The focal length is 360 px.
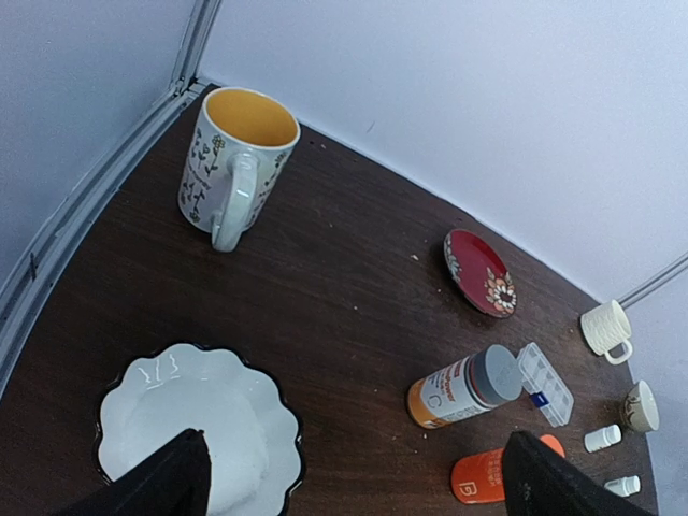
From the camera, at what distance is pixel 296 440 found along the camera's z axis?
9.11 inches

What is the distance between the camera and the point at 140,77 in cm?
35.1

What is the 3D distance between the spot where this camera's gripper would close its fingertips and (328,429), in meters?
0.216

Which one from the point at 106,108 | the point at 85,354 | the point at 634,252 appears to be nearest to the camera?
the point at 85,354

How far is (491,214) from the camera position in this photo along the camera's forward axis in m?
0.676

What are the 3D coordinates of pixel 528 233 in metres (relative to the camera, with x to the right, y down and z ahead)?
(0.371, -0.075, 0.708)

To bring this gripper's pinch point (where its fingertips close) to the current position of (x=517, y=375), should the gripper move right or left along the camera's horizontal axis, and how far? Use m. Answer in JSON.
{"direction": "right", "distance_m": 0.143}

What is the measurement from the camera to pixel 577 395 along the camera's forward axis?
1.736 feet

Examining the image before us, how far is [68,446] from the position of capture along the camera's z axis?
17.5 cm

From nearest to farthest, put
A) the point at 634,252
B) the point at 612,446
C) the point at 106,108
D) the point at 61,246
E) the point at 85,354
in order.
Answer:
1. the point at 85,354
2. the point at 61,246
3. the point at 106,108
4. the point at 612,446
5. the point at 634,252

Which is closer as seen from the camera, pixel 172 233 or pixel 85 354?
pixel 85 354

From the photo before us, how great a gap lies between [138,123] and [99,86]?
0.463 ft

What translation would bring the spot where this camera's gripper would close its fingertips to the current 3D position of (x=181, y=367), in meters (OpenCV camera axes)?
(-0.119, 0.014, 0.129)

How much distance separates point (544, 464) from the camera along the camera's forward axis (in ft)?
0.230

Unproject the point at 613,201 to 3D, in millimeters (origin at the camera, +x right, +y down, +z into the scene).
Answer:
(548, -142, 622)

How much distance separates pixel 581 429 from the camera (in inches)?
18.96

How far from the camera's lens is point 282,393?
0.244 meters

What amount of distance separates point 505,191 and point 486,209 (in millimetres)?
53

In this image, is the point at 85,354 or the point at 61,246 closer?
the point at 85,354

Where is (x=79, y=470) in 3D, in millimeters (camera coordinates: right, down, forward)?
(-187, 137, 171)

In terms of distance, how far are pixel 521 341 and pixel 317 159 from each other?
0.412 meters

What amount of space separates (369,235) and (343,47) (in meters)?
0.283

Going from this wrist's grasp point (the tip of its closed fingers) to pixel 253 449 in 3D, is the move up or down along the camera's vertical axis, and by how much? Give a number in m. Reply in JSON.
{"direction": "down", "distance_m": 0.081}

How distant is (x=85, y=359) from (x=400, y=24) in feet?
1.763

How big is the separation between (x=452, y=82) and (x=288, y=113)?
12.52 inches

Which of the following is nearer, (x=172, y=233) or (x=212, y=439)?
(x=212, y=439)

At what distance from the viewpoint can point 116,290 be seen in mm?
256
